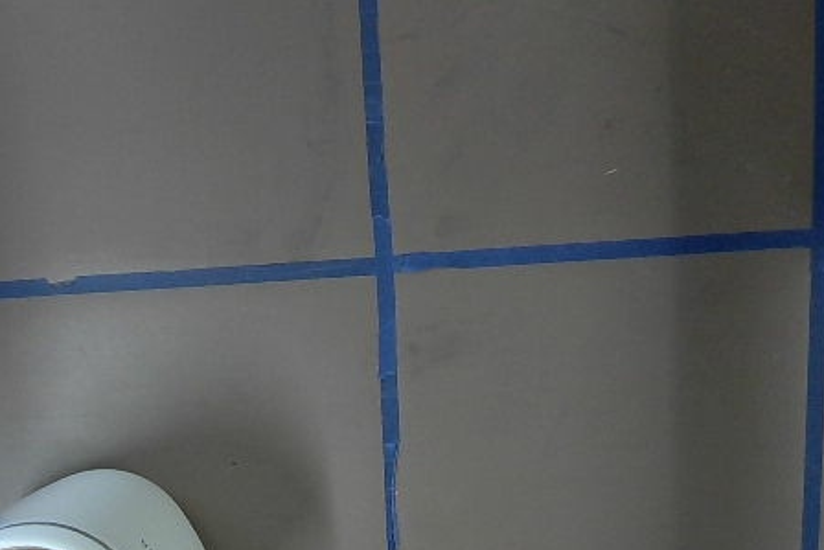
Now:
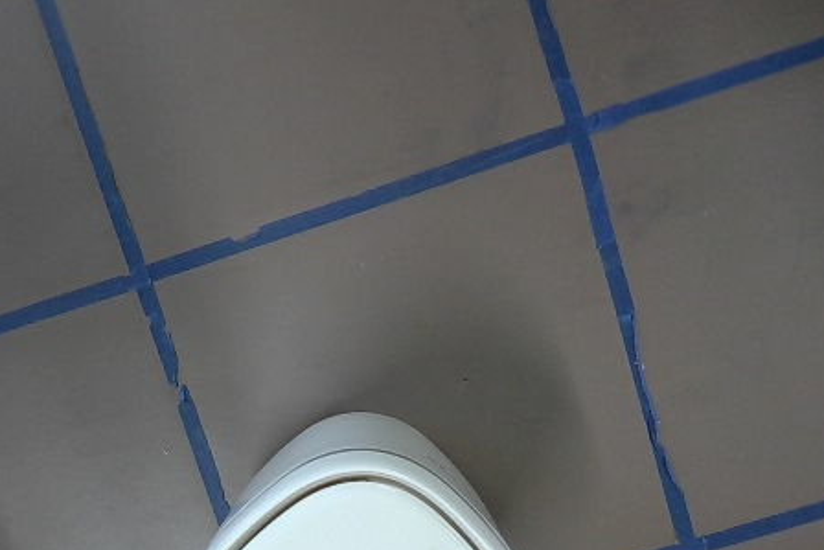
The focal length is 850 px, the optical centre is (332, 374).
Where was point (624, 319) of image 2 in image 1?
[389, 446]
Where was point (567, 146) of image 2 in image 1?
[372, 277]
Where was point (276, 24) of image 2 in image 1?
[131, 96]
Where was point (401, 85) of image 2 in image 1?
[234, 182]
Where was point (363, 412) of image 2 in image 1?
[126, 473]
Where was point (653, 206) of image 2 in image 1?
[437, 353]
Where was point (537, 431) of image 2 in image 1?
[289, 526]
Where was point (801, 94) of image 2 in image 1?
[591, 287]
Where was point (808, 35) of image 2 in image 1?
[610, 236]
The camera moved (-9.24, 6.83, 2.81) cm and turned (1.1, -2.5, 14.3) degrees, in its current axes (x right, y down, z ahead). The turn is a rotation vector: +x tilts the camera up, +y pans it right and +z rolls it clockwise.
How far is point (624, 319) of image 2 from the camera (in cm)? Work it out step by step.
Match in image 1: (389, 446)
Lens distortion: small
Corrected for the turn = (389, 446) rotated by (-1.1, 2.5, -14.3) degrees = (444, 442)
Shift in x = 444 − 624 = -180 px
Pixels from centre = 444 − 332 = 112 px
Depth = (focal length × move right − pixels from centre × move ahead) ÷ shift = (850 × (-9.24) − 112 × 2.81) ÷ (-180) = (-7854 − 314.72) ÷ (-180) = -8168.72 ÷ (-180) = 45.4 cm
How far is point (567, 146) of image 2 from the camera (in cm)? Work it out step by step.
Match in image 1: (372, 277)
Lens distortion: small
Corrected for the turn = (372, 277) rotated by (-1.1, 2.5, -14.3) degrees = (386, 282)
Shift in x = 386 − 567 = -181 px
Pixels from centre = 386 − 332 = 54 px
Depth = (focal length × move right − pixels from centre × move ahead) ÷ shift = (850 × (-9.24) − 54 × 2.81) ÷ (-181) = (-7854 − 151.74) ÷ (-181) = -8005.74 ÷ (-181) = 44.2 cm
